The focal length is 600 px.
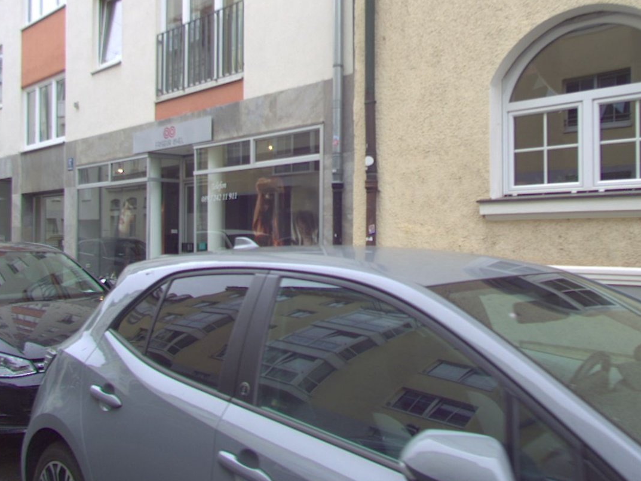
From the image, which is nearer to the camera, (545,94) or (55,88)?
(545,94)

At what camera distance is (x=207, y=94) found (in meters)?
8.81

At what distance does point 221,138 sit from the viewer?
28.4 feet

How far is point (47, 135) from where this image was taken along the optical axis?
46.6 ft

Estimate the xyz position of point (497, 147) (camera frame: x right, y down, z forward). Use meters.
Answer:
(1.73, -0.88, 5.74)

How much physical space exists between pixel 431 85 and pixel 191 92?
431 centimetres

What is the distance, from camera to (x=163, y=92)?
9.70 m

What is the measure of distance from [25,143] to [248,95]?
7.81 meters

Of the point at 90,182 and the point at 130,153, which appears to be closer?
the point at 130,153

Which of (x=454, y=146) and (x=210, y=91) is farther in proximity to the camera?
(x=210, y=91)

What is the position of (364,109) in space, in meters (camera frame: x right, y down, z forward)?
(0.51, -1.45, 6.77)

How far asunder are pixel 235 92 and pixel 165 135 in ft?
5.75

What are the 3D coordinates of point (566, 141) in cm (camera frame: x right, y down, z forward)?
(230, -90, 547)

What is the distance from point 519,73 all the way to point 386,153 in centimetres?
162

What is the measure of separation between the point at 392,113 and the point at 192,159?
193 inches

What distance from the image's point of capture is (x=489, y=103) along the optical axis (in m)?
5.74

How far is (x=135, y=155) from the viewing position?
10.1 metres

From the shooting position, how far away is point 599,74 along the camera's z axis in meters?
9.08

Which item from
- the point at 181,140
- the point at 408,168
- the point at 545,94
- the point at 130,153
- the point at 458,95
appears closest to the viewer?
the point at 545,94

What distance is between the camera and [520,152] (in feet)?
18.9

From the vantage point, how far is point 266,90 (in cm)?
797

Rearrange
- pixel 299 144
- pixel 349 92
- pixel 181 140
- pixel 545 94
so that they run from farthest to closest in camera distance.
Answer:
pixel 181 140, pixel 299 144, pixel 349 92, pixel 545 94

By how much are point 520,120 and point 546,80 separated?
0.49 metres
